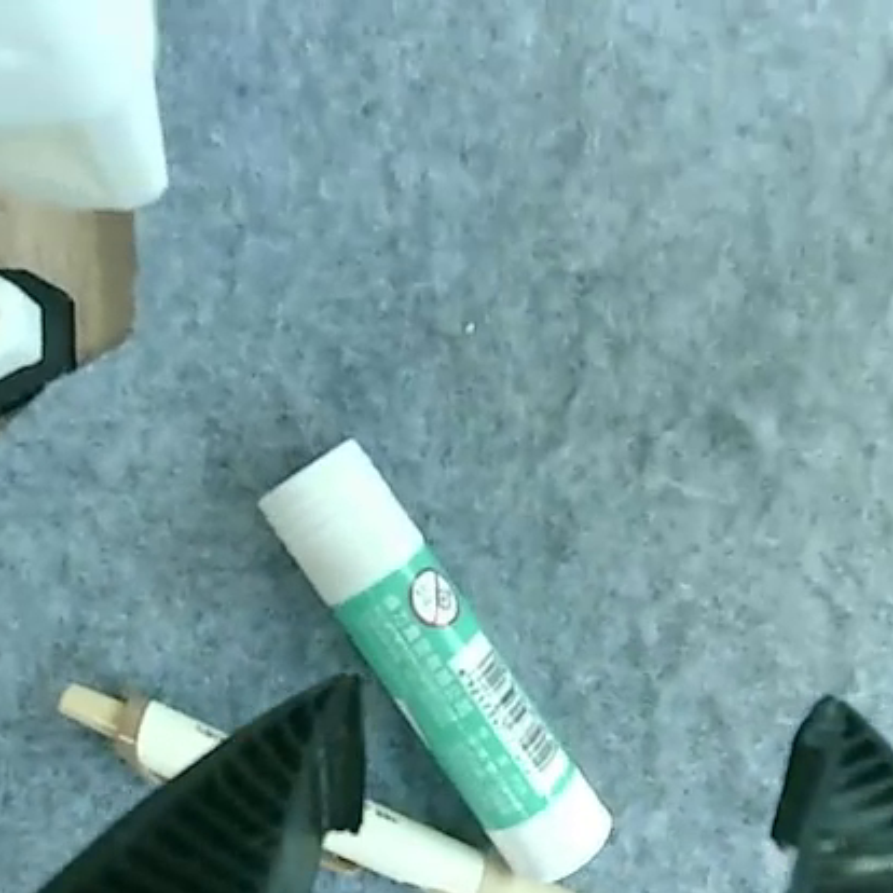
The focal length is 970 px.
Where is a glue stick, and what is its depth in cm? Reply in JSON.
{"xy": [337, 516], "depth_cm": 15.5}
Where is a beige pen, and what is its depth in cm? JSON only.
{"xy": [160, 743], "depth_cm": 15.8}
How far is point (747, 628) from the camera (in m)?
0.19
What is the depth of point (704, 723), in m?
0.18
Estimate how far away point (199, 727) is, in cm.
16.2
